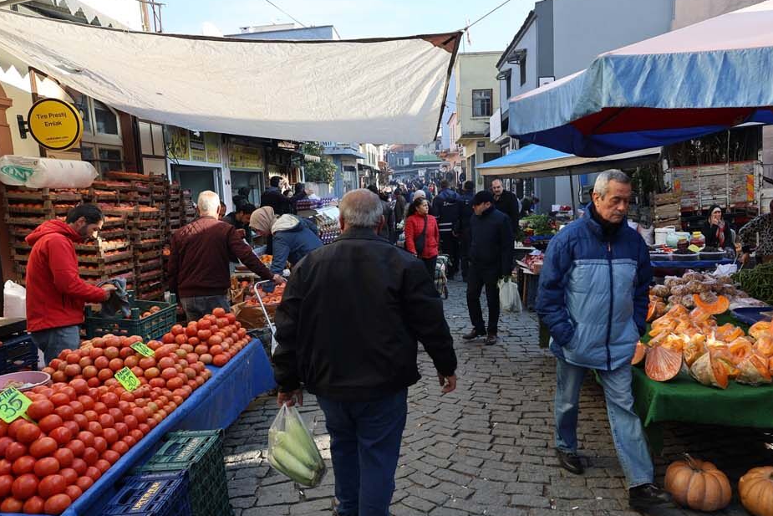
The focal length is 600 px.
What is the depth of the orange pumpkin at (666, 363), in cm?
401.6
